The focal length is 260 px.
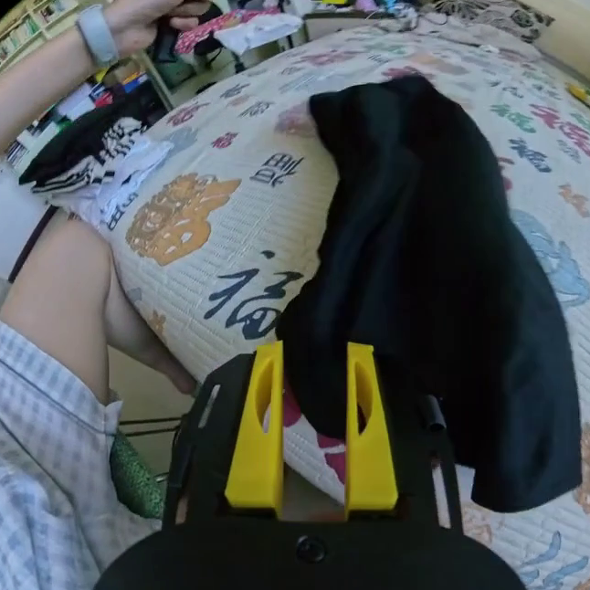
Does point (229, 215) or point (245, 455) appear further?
point (229, 215)

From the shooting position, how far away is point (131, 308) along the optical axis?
1.441 feet

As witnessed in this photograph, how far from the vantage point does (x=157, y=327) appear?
1.068 ft

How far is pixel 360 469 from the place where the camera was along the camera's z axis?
0.184 ft

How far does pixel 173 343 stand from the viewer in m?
0.308

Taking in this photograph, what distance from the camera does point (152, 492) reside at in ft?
0.700

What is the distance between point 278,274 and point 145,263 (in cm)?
22.5

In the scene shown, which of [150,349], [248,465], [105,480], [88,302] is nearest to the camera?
[248,465]

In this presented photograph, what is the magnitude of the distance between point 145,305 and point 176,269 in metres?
0.077

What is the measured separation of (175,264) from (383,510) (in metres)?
0.352

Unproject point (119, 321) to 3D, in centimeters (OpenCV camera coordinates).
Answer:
(-33.0, 3.5, 42.1)

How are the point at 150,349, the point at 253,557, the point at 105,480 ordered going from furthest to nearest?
the point at 150,349, the point at 105,480, the point at 253,557

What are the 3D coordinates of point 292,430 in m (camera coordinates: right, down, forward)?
(-0.003, 0.127, 0.220)

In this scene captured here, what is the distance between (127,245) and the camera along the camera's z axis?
39.3cm

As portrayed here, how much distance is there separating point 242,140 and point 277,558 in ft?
1.733

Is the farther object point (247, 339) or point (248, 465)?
point (247, 339)

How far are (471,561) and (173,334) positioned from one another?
1.121 feet

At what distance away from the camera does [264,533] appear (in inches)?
1.49

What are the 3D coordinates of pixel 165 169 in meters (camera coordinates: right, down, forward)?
(-0.253, -0.258, 0.456)

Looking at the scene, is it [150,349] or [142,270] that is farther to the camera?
[150,349]

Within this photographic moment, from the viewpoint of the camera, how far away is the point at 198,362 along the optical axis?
0.285m

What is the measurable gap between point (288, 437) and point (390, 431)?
7.22 inches

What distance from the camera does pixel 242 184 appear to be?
0.369 meters
